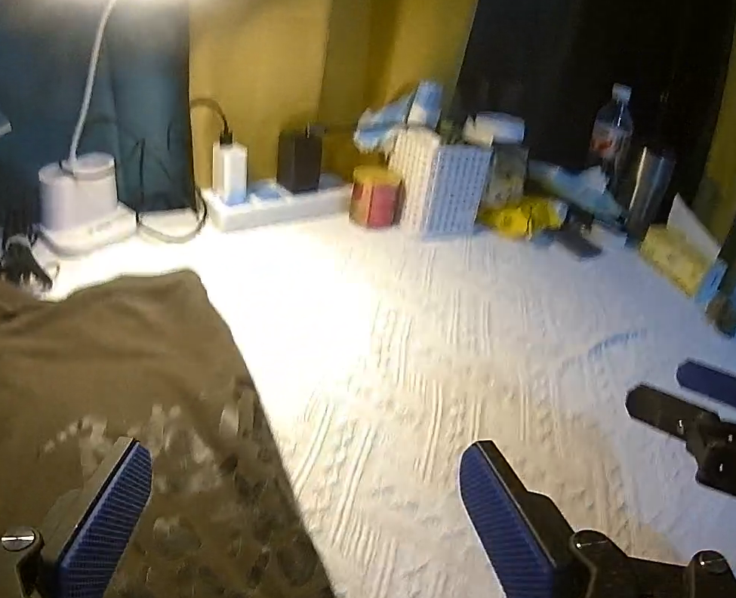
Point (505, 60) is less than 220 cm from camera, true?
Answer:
yes
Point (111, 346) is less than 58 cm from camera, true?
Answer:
yes
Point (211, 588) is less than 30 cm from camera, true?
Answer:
yes
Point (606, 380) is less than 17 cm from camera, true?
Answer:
no
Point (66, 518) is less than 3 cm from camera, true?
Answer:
no
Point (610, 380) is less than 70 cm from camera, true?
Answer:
yes
